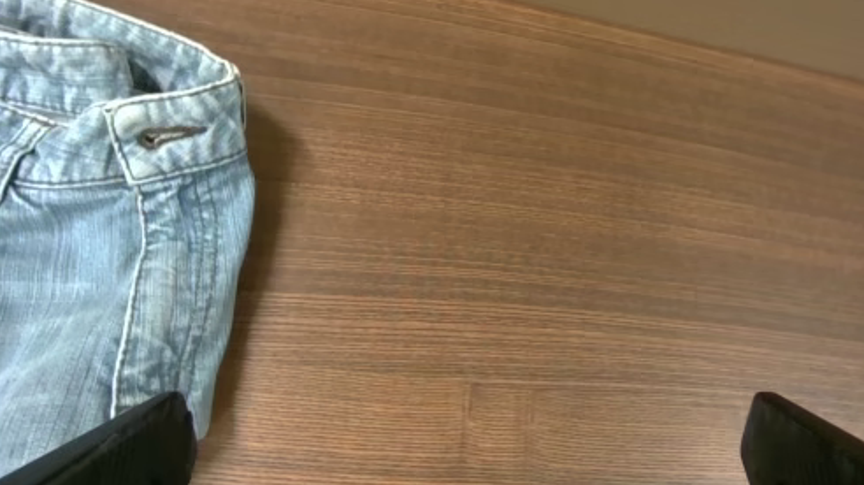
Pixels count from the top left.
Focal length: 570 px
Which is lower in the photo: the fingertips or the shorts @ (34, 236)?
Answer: the fingertips
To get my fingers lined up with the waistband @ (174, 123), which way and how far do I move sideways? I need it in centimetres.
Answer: 14.0 cm to the left
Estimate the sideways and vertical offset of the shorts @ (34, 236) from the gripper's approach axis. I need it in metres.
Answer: 0.211 m to the left, 0.054 m down
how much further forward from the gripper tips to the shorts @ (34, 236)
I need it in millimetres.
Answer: approx. 169 mm
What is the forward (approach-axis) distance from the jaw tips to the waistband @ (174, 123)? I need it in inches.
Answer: approx. 7.4 in
